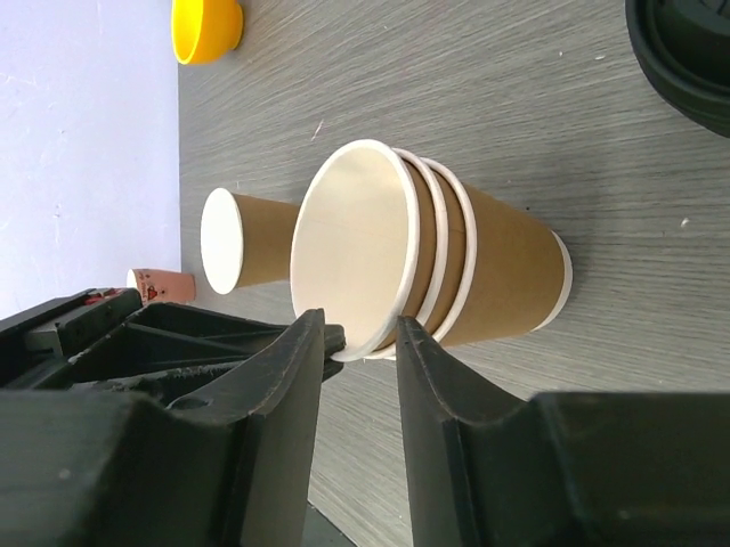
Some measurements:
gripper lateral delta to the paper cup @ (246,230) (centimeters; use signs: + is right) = -9
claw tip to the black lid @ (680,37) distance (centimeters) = 13
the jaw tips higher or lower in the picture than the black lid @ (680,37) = lower
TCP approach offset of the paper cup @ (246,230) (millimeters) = 163
